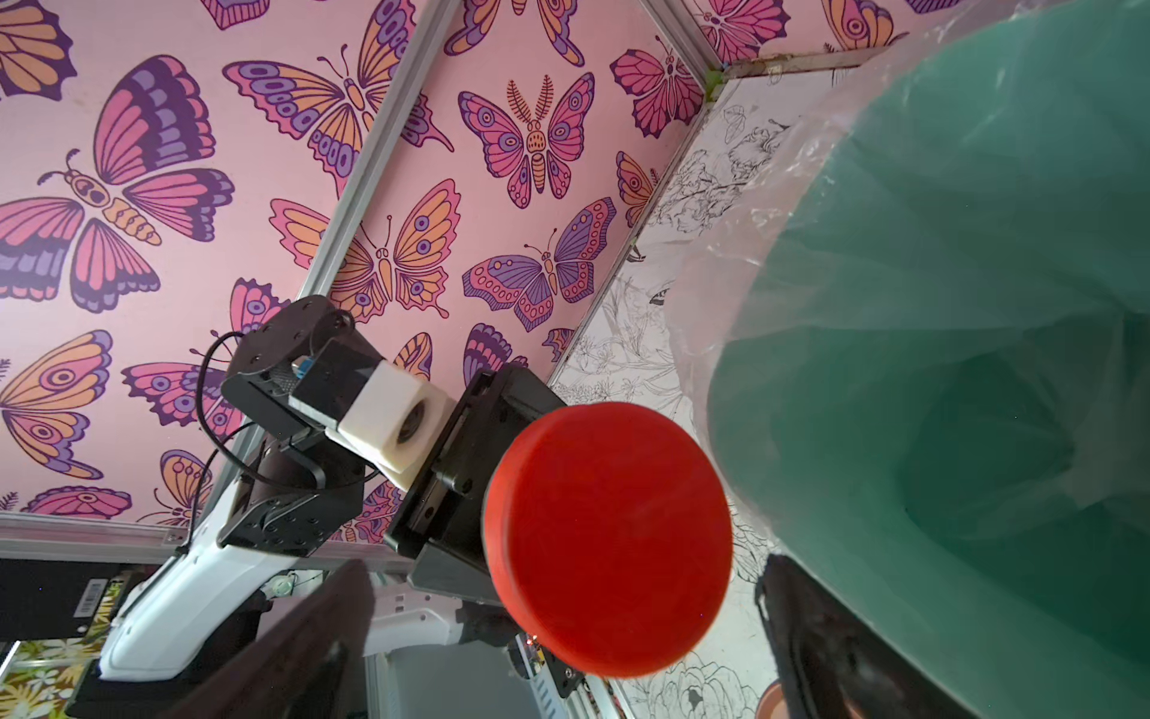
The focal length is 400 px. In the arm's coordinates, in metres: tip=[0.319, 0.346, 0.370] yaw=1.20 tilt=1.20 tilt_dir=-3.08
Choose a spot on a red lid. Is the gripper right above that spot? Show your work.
Red lid: pixel (604, 515)
Going straight down, the gripper lands at: (574, 583)
Offset right in the picture ≈ 0.006 m
Offset up in the picture ≈ 0.014 m
Picture right, in the arm's axes = (cos(yaw), sin(yaw)) = (cos(1.20), sin(1.20)) = (0.362, 0.932)
Picture up, in the arm's axes = (-sin(yaw), cos(yaw)) = (-0.932, 0.362)
Move = offset right × picture right + offset up × picture up = 0.006 × (0.362, 0.932) + 0.014 × (-0.932, 0.362) = (-0.011, 0.011) m
New position = tip + move = (0.319, 0.346) + (-0.011, 0.011) = (0.308, 0.357) m
Distance to move = √((-0.011)² + 0.011²) = 0.016 m
Lined up (within 0.02 m)? 0.016 < 0.02, so yes
